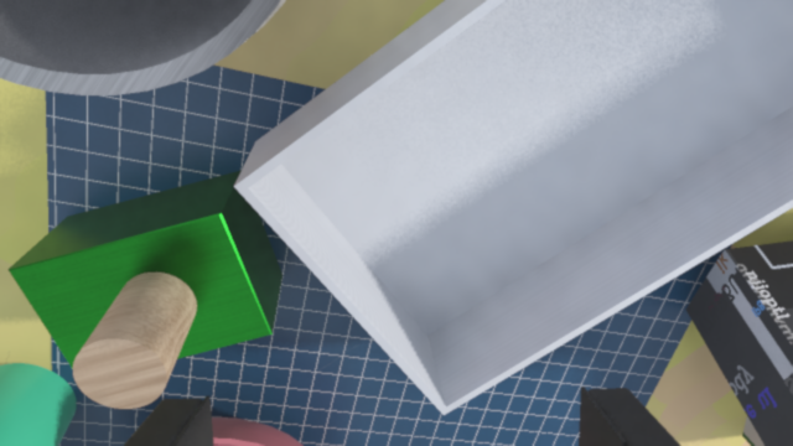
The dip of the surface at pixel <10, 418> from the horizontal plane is 88°.
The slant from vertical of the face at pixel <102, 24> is 4°.
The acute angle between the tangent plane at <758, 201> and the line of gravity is 0°.
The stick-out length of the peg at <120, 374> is 36 mm.
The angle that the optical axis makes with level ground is 65°.
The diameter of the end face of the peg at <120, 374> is 25 mm.
